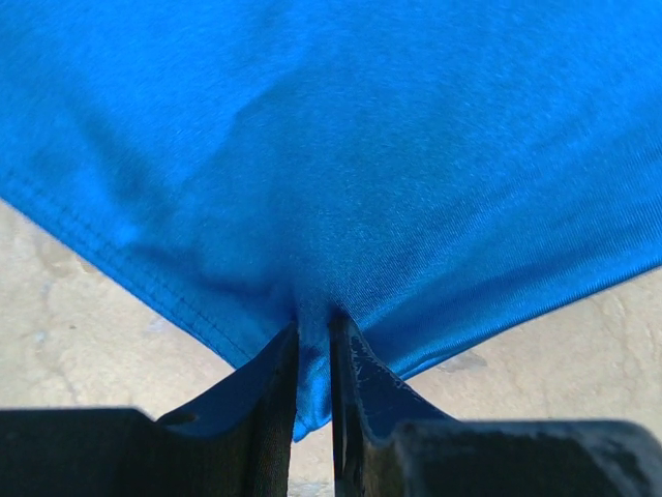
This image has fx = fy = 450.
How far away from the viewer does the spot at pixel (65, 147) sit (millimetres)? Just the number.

110

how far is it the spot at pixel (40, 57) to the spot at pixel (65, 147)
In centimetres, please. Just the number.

2.1

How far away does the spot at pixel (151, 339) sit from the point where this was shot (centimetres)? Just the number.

15.5

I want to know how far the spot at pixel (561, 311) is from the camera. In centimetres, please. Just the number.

14.8

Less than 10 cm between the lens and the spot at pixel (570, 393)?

no

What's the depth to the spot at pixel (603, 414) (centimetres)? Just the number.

18.2

